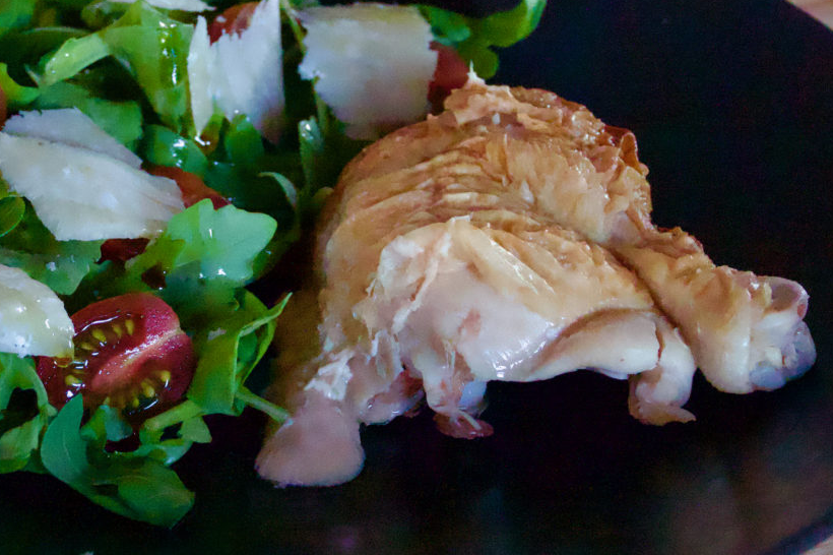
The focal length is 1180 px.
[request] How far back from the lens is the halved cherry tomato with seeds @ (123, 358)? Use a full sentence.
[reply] The depth of the halved cherry tomato with seeds @ (123, 358) is 9.2 in.
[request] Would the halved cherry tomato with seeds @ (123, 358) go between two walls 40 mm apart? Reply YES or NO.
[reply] YES.
